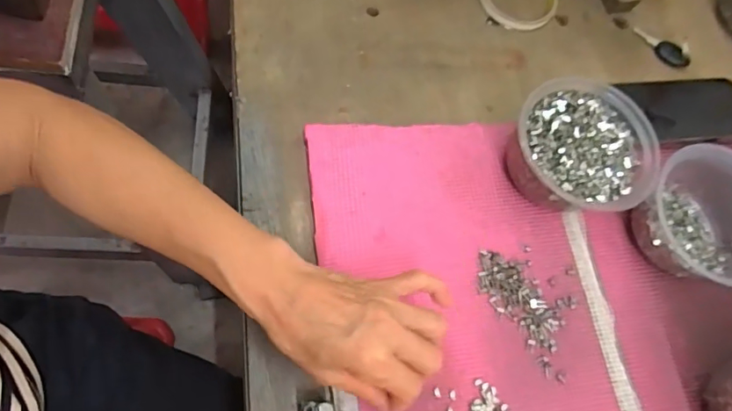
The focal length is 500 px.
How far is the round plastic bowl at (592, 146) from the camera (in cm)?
42.7
